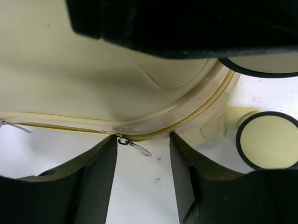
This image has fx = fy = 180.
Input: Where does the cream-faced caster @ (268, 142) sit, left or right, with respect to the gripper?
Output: Right.
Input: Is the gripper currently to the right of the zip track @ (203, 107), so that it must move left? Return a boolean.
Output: False
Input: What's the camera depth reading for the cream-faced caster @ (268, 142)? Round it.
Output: 0.16 meters.
